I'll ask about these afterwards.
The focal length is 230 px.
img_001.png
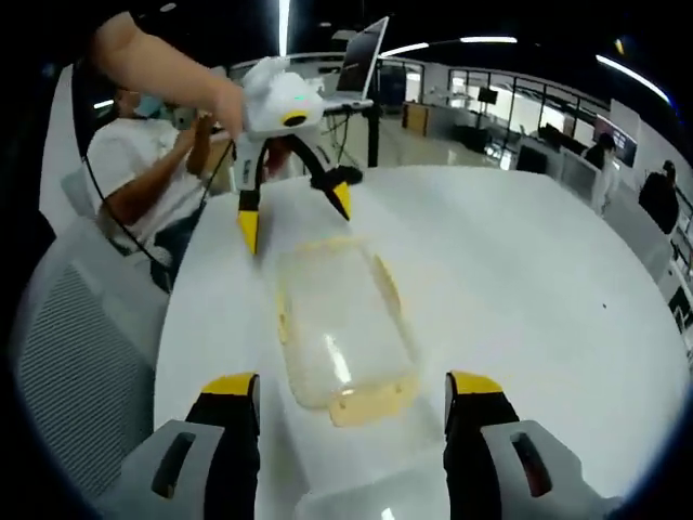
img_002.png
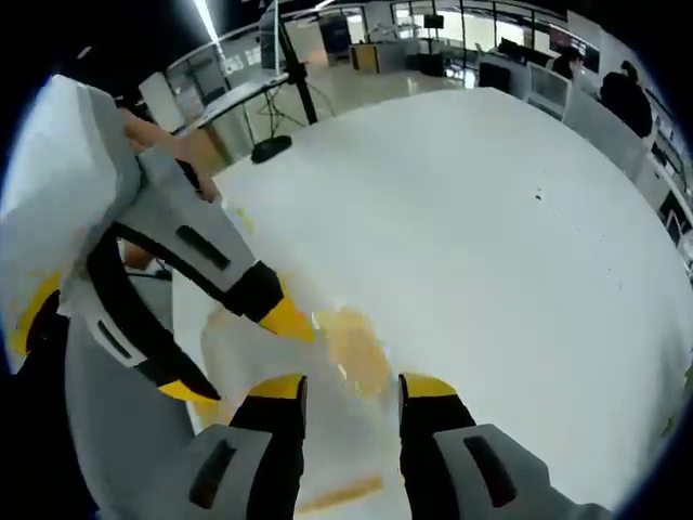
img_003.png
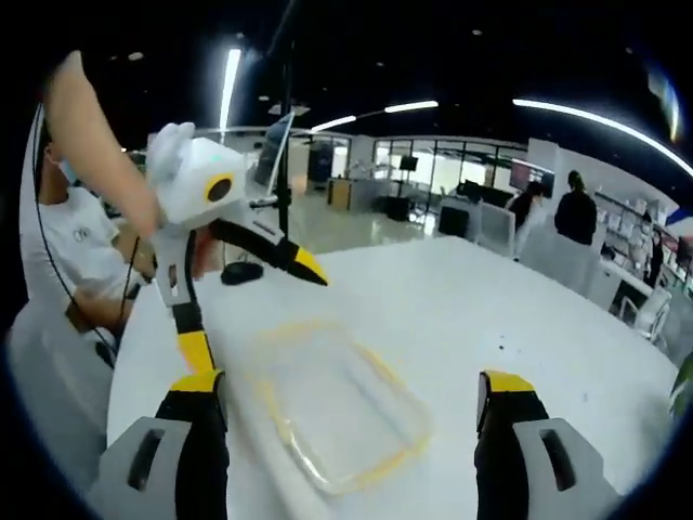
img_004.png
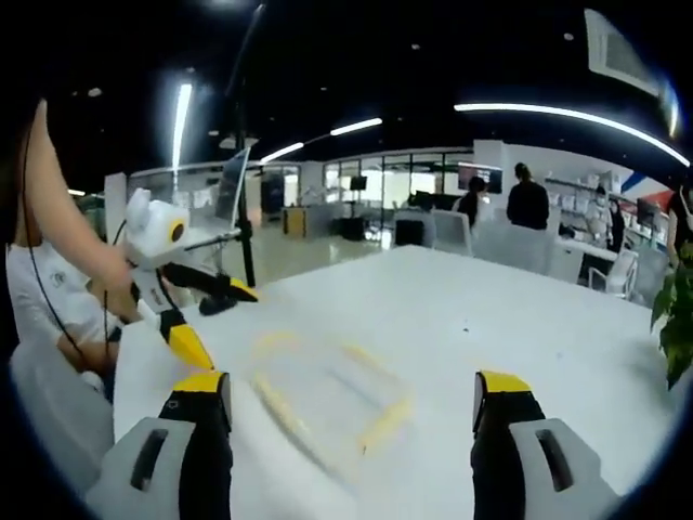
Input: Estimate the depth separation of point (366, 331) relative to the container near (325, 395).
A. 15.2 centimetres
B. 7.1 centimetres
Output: A
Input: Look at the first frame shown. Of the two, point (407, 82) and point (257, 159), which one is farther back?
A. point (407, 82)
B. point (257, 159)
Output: A
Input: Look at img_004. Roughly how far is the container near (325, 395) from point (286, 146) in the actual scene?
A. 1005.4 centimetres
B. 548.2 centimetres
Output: B
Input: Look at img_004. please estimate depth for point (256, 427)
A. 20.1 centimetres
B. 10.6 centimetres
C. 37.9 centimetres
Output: A
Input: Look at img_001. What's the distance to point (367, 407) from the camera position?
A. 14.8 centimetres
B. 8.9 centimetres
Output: A
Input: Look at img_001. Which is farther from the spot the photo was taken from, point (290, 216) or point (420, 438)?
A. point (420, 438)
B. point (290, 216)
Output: B
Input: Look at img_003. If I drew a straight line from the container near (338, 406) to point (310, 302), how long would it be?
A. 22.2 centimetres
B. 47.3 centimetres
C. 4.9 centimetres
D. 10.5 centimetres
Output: A
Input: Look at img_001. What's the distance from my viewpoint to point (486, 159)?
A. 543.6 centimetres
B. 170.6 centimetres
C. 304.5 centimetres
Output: C
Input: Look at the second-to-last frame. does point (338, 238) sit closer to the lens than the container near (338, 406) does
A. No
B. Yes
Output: A
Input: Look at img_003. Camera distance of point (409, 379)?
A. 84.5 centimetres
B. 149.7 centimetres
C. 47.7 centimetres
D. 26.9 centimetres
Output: D
